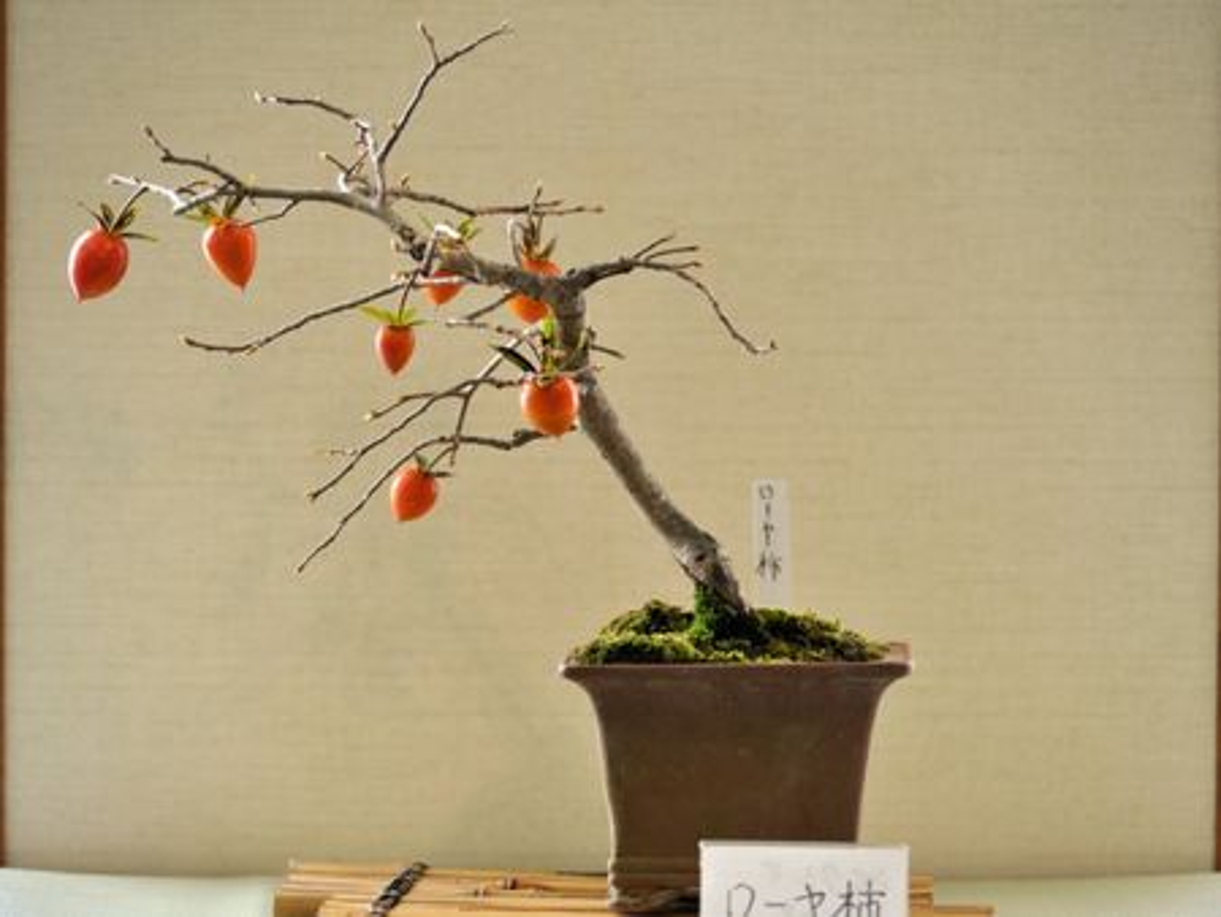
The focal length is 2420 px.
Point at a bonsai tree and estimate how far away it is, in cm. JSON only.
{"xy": [514, 362], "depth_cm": 85.9}
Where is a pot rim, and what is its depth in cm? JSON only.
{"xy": [780, 666], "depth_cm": 87.8}
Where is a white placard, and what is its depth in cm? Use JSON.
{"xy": [771, 543], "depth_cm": 100.5}
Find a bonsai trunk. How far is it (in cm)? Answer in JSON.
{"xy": [633, 465], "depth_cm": 90.2}
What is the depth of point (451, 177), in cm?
113.3
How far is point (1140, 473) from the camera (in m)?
1.136
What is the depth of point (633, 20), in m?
1.134
